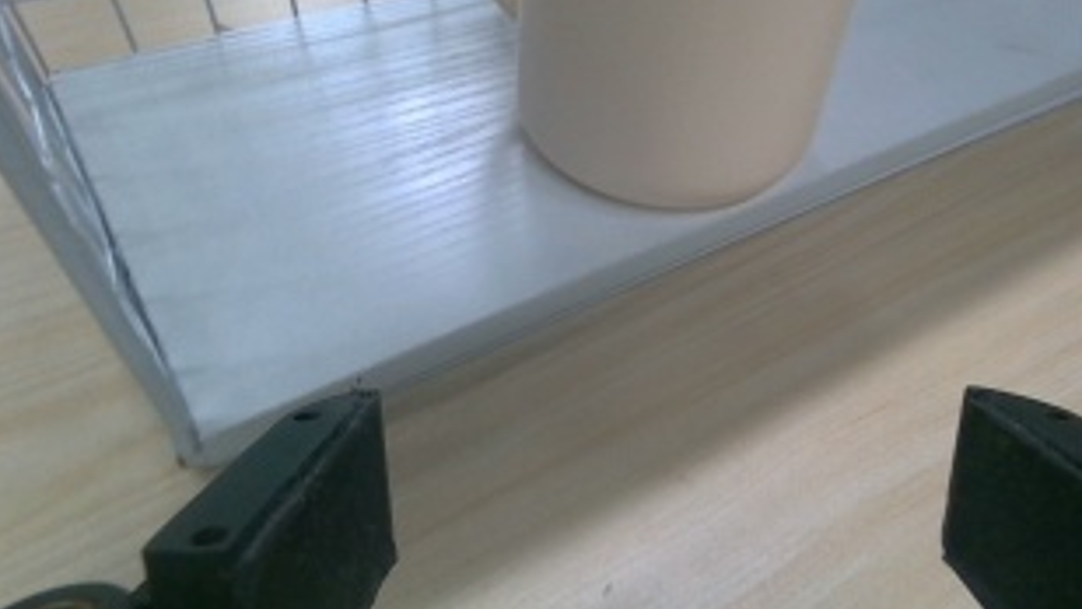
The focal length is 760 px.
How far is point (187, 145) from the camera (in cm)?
20.8
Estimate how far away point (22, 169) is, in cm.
10.2
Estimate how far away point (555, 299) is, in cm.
18.6
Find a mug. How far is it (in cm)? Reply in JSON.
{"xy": [677, 54], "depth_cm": 17.0}
